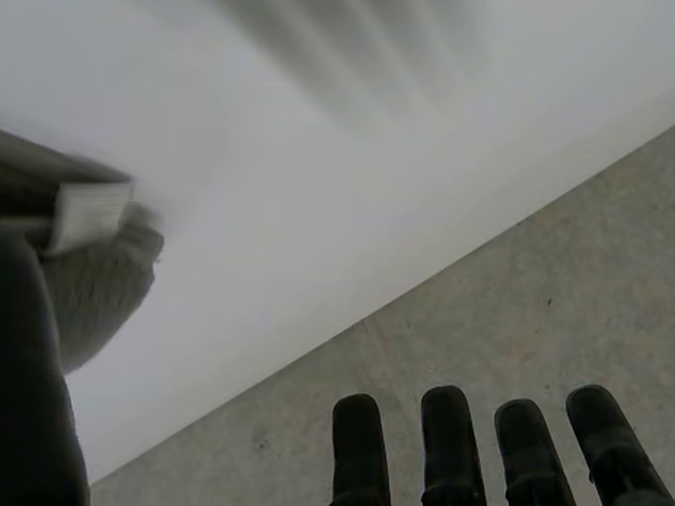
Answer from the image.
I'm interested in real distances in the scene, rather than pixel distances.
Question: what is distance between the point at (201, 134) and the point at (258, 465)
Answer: Roughly 0.557 m

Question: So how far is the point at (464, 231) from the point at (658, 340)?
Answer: Roughly 0.238 m

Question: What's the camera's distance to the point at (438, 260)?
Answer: Roughly 0.672 m

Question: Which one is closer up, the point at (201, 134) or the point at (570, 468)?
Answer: The point at (201, 134)

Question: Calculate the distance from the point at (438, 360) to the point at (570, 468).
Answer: Roughly 0.185 m

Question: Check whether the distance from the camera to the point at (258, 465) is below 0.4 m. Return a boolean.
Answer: False

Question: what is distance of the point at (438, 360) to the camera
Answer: Roughly 0.699 m

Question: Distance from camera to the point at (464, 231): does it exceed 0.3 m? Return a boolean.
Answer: True

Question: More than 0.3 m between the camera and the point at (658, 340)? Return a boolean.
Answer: True

